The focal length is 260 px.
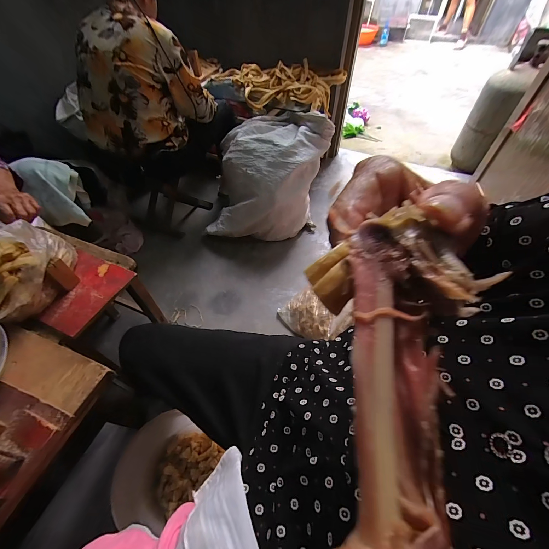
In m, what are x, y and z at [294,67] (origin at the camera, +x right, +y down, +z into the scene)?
(0.097, -0.986, 1.242)

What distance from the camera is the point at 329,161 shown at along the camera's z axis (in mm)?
1756

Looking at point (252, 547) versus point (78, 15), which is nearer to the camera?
point (252, 547)

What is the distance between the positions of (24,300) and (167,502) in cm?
59.9

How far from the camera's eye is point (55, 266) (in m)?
0.50

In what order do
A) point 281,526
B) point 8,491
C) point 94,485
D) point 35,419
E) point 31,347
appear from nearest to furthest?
1. point 281,526
2. point 8,491
3. point 35,419
4. point 31,347
5. point 94,485

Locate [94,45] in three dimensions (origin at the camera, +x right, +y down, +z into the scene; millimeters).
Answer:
(-544, -694, 791)

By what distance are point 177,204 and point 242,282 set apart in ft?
2.16

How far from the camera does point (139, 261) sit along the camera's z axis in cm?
117.8

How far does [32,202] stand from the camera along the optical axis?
626mm

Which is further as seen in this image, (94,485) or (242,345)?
(94,485)

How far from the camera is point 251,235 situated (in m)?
1.26

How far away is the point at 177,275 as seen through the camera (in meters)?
1.14

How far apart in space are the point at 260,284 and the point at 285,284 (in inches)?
4.23

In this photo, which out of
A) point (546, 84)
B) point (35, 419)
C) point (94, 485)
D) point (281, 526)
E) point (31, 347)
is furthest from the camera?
point (546, 84)

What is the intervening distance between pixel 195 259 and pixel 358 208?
1.16 m

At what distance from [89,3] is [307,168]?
40.51 inches

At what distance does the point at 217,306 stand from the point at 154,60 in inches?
33.72

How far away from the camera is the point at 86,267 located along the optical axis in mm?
584

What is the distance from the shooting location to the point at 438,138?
2054 millimetres

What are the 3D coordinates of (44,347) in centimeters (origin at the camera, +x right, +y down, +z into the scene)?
(-40.0, 12.8, 45.4)

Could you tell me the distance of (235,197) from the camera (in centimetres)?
111.0

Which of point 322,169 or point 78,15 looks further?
point 322,169
